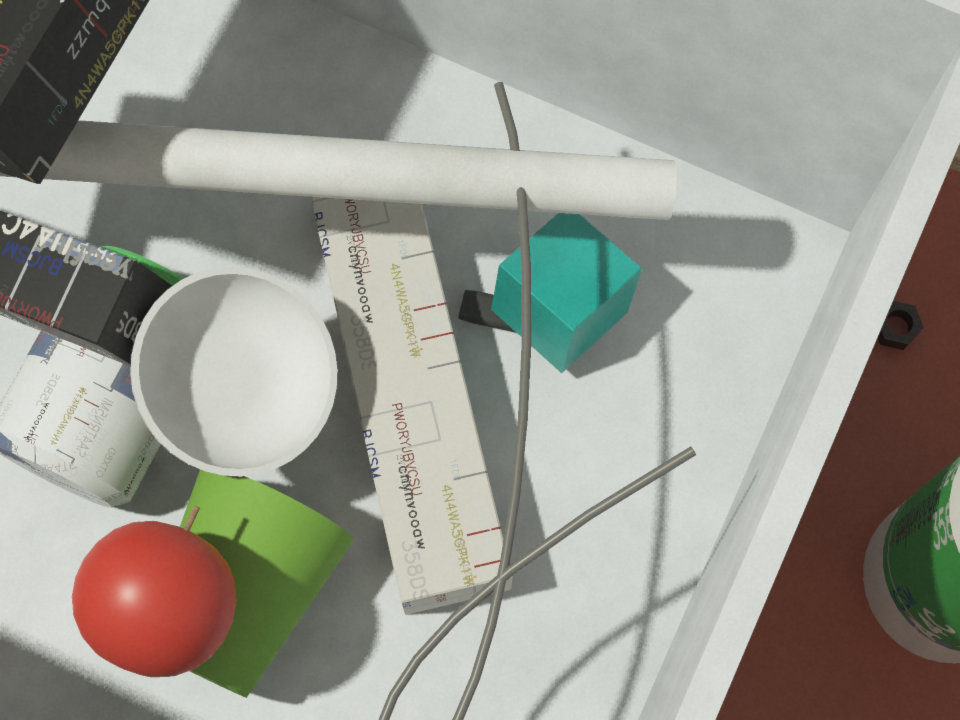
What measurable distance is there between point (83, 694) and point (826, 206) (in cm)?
40.4

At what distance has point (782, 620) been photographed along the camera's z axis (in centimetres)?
77.6

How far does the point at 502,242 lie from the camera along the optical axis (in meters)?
0.82

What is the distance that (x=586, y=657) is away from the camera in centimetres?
76.8

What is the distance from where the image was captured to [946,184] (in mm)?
833

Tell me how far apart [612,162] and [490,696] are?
24.1 cm

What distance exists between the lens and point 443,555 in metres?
0.74

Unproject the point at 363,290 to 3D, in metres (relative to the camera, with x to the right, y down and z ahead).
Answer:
(-0.052, -0.031, 0.774)

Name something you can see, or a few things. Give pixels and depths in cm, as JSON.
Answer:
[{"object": "nut", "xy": [911, 322], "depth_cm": 80.6}, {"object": "bowl", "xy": [234, 371], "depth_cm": 74.1}]

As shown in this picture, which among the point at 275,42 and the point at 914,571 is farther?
the point at 275,42

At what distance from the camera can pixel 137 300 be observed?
27.80 inches

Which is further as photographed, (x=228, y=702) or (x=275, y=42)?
(x=275, y=42)

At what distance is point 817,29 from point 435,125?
0.23 metres

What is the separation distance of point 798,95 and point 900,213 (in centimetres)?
14.2

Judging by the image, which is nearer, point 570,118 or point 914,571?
point 914,571

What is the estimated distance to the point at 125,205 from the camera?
827 millimetres

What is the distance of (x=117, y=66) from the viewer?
847 mm

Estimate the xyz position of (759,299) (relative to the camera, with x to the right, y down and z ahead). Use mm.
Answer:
(131, -28, 814)
